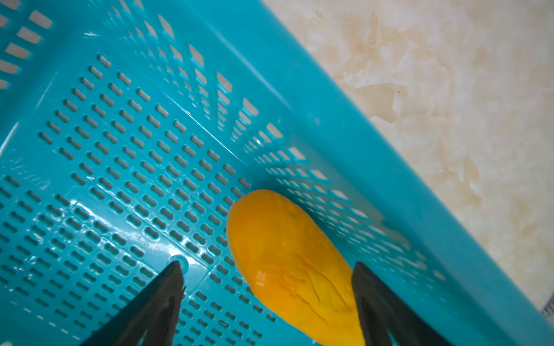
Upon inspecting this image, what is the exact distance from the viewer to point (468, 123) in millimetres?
168

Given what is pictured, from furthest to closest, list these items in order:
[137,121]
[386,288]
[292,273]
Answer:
1. [137,121]
2. [292,273]
3. [386,288]

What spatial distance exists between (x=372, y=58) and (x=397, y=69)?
0.075 ft

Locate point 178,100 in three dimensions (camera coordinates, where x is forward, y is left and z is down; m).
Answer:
(0.132, 0.063, -0.042)

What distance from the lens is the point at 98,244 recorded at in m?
0.142

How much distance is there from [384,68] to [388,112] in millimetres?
32

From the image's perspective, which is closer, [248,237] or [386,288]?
[386,288]

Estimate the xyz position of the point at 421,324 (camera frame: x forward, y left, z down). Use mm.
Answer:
(63, -49, 48)

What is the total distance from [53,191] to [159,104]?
9.2 centimetres

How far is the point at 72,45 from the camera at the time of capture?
0.122 metres

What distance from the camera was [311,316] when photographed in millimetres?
107

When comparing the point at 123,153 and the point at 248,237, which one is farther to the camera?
the point at 123,153

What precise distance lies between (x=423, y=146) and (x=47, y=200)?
0.291 m

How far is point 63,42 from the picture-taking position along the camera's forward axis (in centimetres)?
11.9

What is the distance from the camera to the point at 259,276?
0.106m

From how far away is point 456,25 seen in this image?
0.507 feet

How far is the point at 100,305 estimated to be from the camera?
5.86 inches
